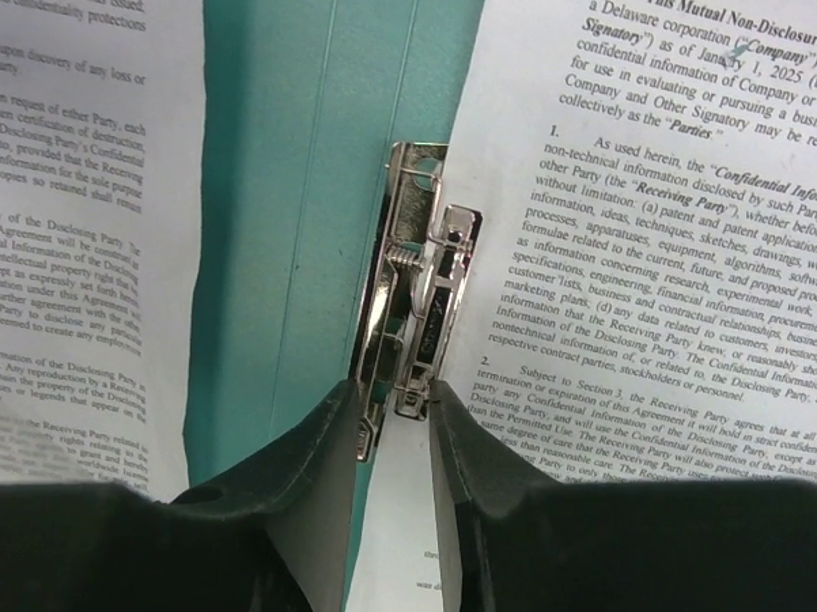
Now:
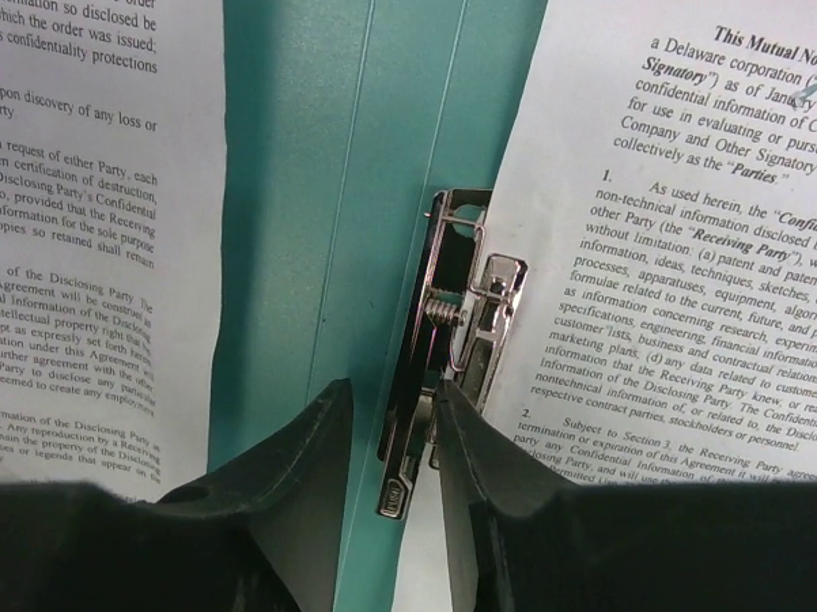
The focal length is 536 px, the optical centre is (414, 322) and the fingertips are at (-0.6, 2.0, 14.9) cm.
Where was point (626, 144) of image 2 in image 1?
[570, 101]
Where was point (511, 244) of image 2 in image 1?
[467, 195]
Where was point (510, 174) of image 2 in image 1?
[464, 129]
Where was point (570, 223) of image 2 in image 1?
[521, 176]
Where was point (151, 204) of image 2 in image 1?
[140, 153]
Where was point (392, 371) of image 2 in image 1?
[357, 318]
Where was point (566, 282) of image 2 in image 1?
[518, 232]
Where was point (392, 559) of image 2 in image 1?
[358, 499]
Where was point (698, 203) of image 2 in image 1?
[639, 157]
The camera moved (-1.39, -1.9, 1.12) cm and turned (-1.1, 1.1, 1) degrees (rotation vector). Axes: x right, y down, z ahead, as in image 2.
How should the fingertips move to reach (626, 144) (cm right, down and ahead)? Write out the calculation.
Same point in image 1: (570, 101)
Lens distortion: small
Without the rotation = (570, 101) rotated by (1.1, -1.1, -1) degrees = (556, 87)
Disparity in x = 556 - 626 = -70 px
Pixels from centre = 556 - 414 = 142 px
Depth = (focal length * move right - pixels from centre * move ahead) / disparity = (536 * (-1.39) - 142 * 1.12) / (-70) = (-745.04 - 159.04) / (-70) = -904.08 / (-70) = 12.9 cm
Right of the camera = (x - centre x) * depth / focal length = (626 - 414) * 12.9 / 536 = 5.1 cm
Down from the camera = (y - centre y) * depth / focal length = (144 - 322) * 12.9 / 536 = -4.3 cm
Offset = (right, down, depth) - fingertips = (5.1, -4.3, 12.9) - (-0.6, 2.0, 14.9) = (5.7, -6.3, -2.0) cm
Between the fingers? no
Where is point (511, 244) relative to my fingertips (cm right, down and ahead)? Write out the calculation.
Same point in image 1: (467, 195)
Lens distortion: small
Without the rotation = (467, 195) rotated by (1.1, -1.1, -1) degrees = (455, 183)
Disparity in y = 183 - 244 = -61 px
Pixels from centre = 183 - 322 = -139 px
Depth = (focal length * move down - pixels from centre * move ahead) / disparity = (536 * (-1.9) - (-139) * 1.12) / (-61) = (-1018.4 - (-155.68)) / (-61) = -862.72 / (-61) = 14.1 cm
Right of the camera = (x - centre x) * depth / focal length = (511 - 414) * 14.1 / 536 = 2.6 cm
Down from the camera = (y - centre y) * depth / focal length = (244 - 322) * 14.1 / 536 = -2.1 cm
Offset = (right, down, depth) - fingertips = (2.6, -2.1, 14.1) - (-0.6, 2.0, 14.9) = (3.2, -4.1, -0.8) cm
Between the fingers? no
